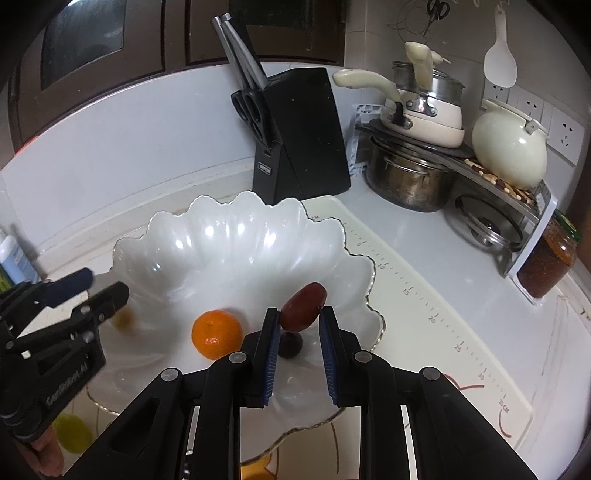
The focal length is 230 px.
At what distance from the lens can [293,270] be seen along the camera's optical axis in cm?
25.8

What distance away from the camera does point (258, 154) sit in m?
0.35

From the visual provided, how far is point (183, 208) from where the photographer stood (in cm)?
37.2

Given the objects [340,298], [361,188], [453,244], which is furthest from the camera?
[361,188]

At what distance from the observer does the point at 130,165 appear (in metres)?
0.28

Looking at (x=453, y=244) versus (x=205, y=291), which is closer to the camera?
(x=205, y=291)

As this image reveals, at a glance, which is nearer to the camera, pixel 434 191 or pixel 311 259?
pixel 311 259

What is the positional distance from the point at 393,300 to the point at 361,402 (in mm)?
205

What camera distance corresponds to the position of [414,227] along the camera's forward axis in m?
0.36

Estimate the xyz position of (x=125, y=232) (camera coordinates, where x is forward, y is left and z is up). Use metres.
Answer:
(0.326, 0.316, 0.039)

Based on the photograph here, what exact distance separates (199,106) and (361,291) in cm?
36.1

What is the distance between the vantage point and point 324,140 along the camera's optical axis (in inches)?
12.54

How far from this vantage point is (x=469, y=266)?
292mm

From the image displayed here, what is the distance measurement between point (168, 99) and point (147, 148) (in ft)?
0.29

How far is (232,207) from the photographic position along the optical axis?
0.27 metres

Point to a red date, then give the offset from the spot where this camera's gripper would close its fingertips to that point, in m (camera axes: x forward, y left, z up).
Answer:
(304, 306), offset (-0.011, -0.002, 0.009)

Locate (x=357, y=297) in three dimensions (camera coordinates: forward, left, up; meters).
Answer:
(0.189, -0.051, -0.037)

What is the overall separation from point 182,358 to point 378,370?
191 millimetres
